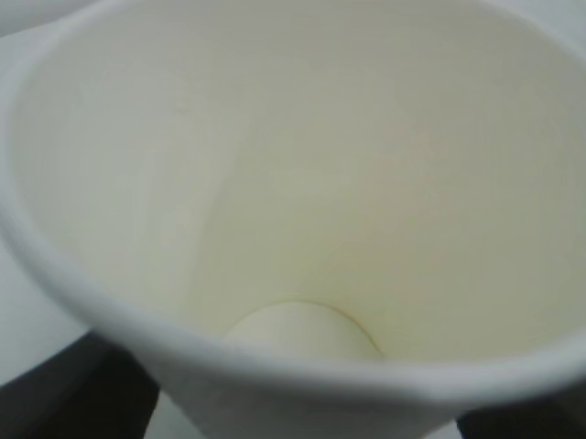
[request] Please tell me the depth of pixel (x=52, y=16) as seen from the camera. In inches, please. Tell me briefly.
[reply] 13.3 inches from the camera.
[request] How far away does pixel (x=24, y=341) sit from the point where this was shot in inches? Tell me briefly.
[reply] Somewhere near 6.1 inches.
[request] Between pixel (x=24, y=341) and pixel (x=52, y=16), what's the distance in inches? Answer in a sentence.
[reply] I'd say 10.8 inches.
